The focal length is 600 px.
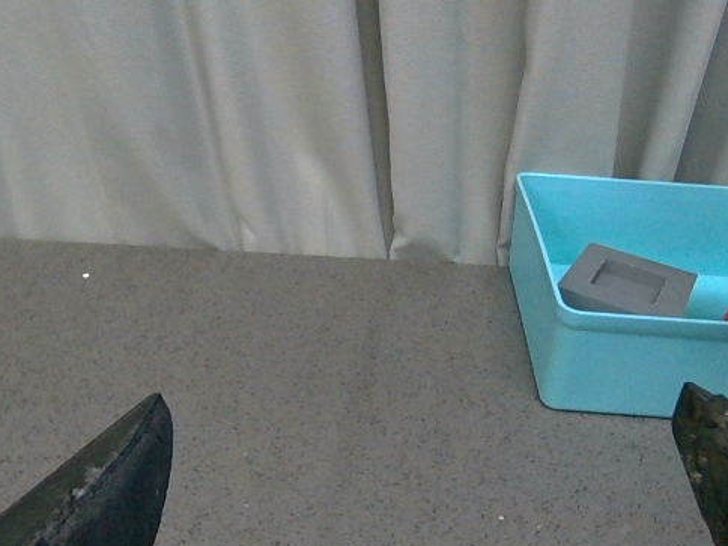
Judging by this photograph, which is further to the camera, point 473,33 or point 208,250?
point 208,250

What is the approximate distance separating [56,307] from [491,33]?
0.48 metres

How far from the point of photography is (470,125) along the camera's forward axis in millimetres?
597

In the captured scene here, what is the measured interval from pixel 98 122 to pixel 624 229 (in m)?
0.55

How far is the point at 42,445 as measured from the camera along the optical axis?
0.43m

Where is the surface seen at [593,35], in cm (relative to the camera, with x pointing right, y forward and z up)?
(19.9, 52.9, 20.6)

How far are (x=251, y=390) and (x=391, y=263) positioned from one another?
239mm

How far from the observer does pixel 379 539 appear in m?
0.37

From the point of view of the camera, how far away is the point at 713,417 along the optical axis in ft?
0.29

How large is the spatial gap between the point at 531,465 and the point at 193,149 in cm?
44.5

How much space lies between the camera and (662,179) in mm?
612

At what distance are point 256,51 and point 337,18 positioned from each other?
0.283 feet

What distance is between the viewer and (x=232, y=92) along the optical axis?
1.908 feet

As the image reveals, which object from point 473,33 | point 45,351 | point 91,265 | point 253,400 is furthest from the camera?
point 91,265

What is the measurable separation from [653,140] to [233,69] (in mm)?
413

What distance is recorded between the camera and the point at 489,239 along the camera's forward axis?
0.66 meters

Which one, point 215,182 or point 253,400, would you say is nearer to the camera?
point 253,400

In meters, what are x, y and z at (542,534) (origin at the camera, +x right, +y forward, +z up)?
(0.114, 0.376, -0.167)

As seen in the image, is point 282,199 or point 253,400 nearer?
point 253,400

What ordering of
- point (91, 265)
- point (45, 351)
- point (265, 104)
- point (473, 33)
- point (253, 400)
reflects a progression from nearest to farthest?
point (253, 400), point (45, 351), point (473, 33), point (265, 104), point (91, 265)

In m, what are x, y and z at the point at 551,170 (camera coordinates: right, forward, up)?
(0.188, 0.610, 0.102)

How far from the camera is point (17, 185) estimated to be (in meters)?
0.65

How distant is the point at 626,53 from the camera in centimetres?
54.0
